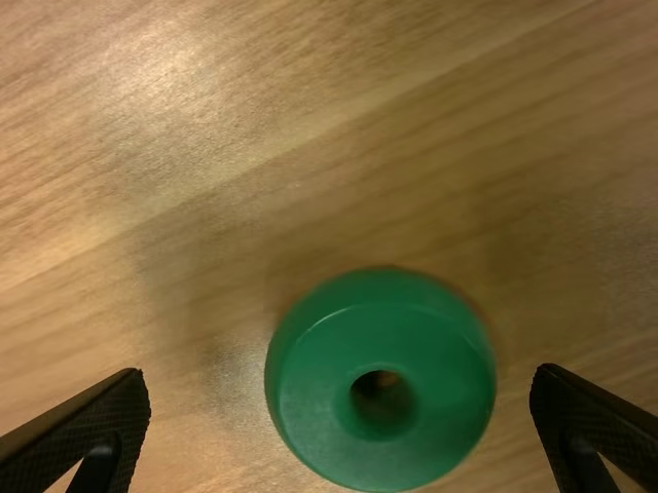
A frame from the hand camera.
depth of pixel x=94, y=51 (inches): 4
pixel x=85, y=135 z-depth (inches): 4
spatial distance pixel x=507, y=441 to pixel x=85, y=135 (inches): 6
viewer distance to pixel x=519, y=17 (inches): 4
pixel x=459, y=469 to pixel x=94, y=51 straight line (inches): 6
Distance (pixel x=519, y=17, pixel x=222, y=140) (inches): 3
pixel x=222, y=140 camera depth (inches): 4
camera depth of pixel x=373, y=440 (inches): 4
